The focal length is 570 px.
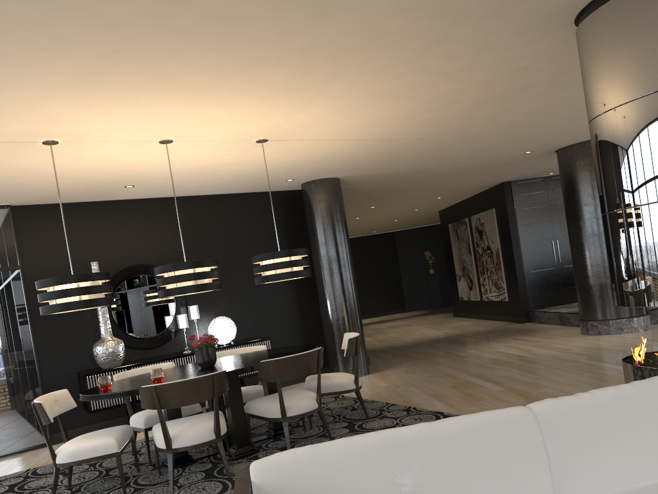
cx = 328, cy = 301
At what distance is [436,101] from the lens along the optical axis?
493 cm

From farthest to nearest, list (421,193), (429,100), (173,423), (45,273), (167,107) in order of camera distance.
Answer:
(421,193)
(45,273)
(429,100)
(173,423)
(167,107)

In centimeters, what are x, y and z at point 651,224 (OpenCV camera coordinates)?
(184, -44, 323)

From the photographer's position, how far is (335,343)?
7.74m

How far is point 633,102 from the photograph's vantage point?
322 centimetres

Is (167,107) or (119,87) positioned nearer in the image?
(119,87)

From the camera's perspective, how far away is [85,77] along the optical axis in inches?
131

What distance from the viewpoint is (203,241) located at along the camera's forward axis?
293 inches

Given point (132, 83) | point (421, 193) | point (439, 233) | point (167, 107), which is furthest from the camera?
point (439, 233)

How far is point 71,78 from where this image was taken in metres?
3.33

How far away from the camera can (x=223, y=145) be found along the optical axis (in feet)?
17.2

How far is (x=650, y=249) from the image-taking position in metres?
3.26

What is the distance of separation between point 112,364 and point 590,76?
17.6 feet

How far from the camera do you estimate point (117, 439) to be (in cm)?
421

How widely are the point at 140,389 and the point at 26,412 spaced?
10.2ft

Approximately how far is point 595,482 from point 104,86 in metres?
3.40

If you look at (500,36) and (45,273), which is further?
(45,273)

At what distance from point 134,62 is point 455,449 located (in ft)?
9.11

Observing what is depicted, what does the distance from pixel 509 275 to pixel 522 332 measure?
6.17 feet

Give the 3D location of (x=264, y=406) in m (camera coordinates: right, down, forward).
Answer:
(-0.53, 0.86, 4.63)

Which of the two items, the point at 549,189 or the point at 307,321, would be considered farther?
the point at 549,189

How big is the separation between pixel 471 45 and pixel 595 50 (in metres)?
0.77

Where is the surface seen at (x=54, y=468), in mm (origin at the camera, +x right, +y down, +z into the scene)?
(-2021, 1231, 4182)
